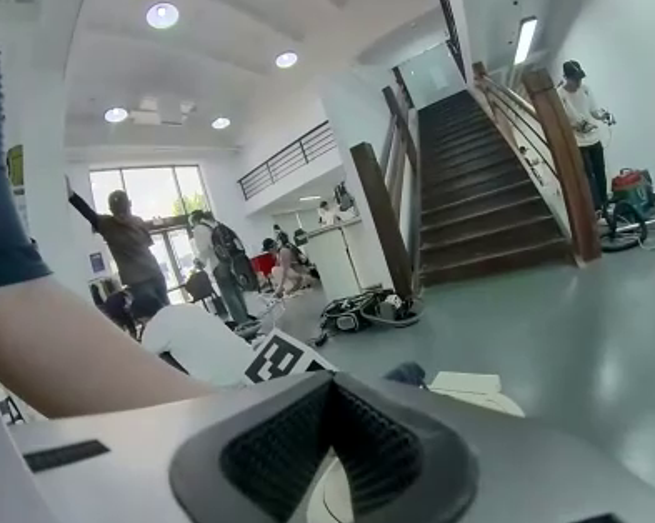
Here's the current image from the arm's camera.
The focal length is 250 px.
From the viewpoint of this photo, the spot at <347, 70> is 250 cm away.
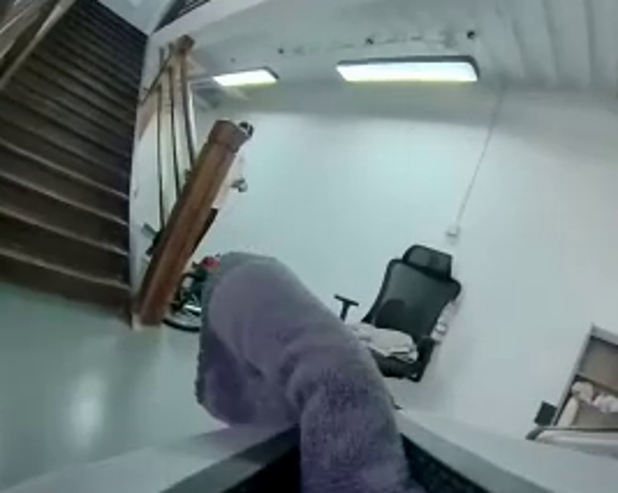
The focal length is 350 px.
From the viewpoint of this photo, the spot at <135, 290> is 204 cm away.
